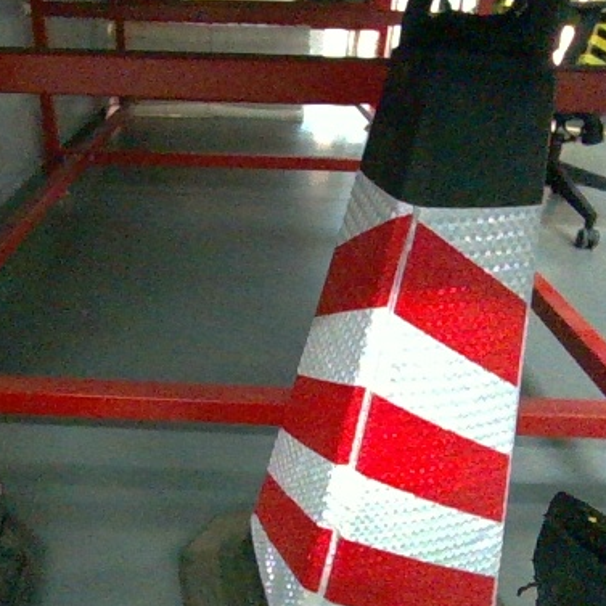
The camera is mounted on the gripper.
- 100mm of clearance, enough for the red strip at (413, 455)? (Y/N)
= Y
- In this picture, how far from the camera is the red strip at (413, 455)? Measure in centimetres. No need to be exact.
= 51
